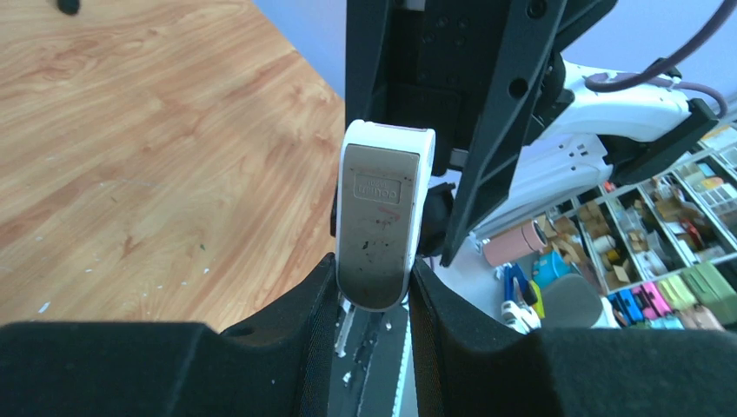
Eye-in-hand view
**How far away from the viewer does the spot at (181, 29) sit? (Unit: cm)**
50.3 cm from the camera.

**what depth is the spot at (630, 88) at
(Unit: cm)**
The depth is 36.0 cm.

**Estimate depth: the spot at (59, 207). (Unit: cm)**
Approximately 30.1 cm.

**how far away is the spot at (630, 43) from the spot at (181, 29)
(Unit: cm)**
roughly 70.7 cm

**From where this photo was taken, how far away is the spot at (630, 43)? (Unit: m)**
About 0.628 m from the camera.

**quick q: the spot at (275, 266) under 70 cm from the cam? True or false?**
True.

